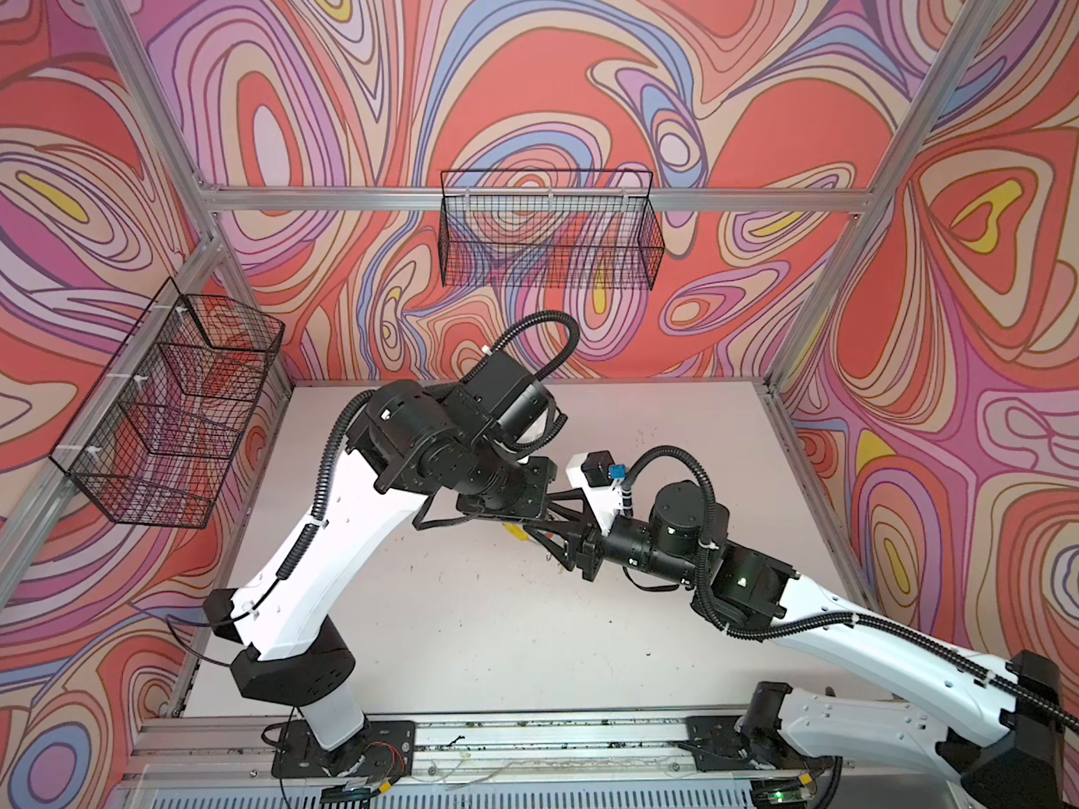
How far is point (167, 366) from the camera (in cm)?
79.2
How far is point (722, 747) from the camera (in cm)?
74.3
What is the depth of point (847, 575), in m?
0.95
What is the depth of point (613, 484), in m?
0.56
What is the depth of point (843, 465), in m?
1.04
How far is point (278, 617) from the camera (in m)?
0.39
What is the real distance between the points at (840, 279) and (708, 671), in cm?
81.7
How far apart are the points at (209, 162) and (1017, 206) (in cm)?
122.1
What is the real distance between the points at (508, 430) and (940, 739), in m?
0.50
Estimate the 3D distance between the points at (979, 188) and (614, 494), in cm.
70.9
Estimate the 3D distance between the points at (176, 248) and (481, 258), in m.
0.54
